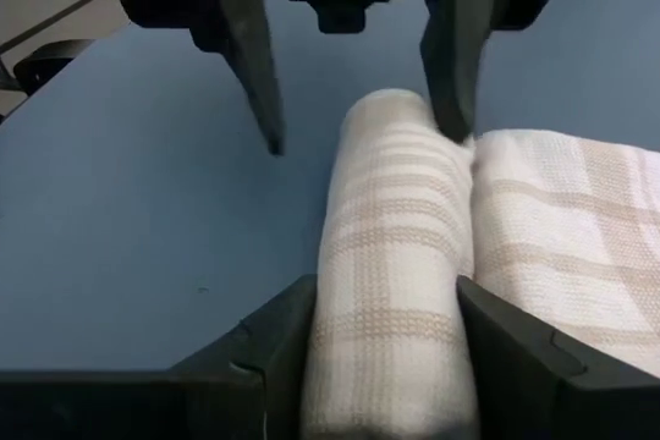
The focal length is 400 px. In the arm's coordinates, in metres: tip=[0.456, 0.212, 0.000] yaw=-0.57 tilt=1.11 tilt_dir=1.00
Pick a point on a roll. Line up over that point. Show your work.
Roll: pixel (390, 264)
Spot straight below the gripper: (384, 289)
Error right in the picture ≈ -0.001 m
Error up in the picture ≈ -0.006 m (as if seen from straight overhead; perspective puts the point's pixel above the landing spot)
Picture right, in the arm's axes = (cos(yaw), sin(yaw)) = (cos(-0.57), sin(-0.57)) = (0.842, -0.540)
Picture up, in the arm's axes = (-sin(yaw), cos(yaw)) = (0.540, 0.842)
Move = error right · picture right + error up · picture up = -0.001 · (0.842, -0.540) + (-0.006) · (0.540, 0.842) = (-0.004, -0.005) m
Goal = tip + move = (0.456, 0.212) + (-0.004, -0.005) = (0.452, 0.207) m
Distance to move = √((-0.004)² + (-0.005)²) = 0.006 m
Lined up to begin with (within 0.02 m)? 0.006 < 0.02, so yes
